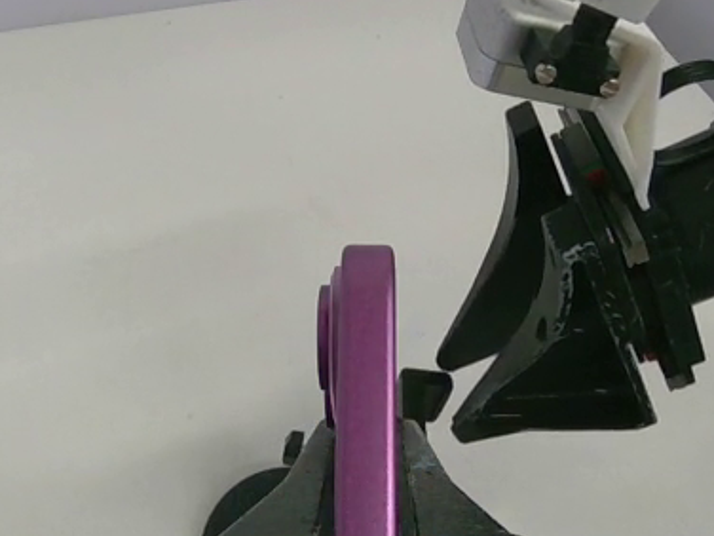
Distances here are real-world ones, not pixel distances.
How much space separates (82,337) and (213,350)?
8.8cm

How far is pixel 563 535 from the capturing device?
49.6cm

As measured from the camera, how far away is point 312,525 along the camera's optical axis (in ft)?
0.292

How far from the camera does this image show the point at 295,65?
72.3 cm

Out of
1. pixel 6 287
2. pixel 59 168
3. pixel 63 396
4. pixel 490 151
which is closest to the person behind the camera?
pixel 63 396

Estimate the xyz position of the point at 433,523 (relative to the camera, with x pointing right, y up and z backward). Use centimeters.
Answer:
(0.9, -3.1, -8.8)

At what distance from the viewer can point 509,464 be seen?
0.521 m

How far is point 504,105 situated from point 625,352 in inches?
21.01

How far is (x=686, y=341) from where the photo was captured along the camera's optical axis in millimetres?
252

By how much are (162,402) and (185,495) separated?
0.067 meters

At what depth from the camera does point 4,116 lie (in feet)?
2.006

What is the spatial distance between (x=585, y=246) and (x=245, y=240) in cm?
39.4

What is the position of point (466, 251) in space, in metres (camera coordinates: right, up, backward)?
(0.092, 0.013, -0.631)

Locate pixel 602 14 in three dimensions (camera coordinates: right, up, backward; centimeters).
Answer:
(6.1, 6.2, -18.9)

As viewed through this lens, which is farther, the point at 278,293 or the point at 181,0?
the point at 181,0

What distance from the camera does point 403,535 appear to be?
0.086 meters

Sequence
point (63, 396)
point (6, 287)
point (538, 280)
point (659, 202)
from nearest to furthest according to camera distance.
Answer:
point (659, 202) → point (538, 280) → point (63, 396) → point (6, 287)

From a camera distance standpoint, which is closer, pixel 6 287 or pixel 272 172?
pixel 6 287

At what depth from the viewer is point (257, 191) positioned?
2.041ft

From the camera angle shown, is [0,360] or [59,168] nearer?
[0,360]

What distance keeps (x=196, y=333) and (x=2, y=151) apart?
0.711ft

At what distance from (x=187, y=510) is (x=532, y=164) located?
1.022 ft

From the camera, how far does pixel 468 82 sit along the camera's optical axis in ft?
2.511
